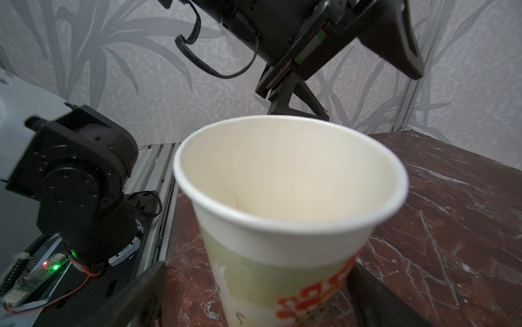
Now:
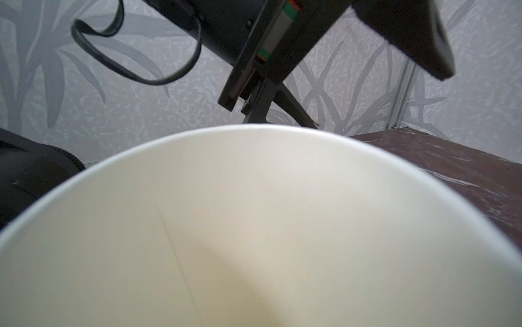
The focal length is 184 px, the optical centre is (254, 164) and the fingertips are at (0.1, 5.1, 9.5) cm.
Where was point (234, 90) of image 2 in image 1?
[270, 83]
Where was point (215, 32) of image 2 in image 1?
[264, 43]
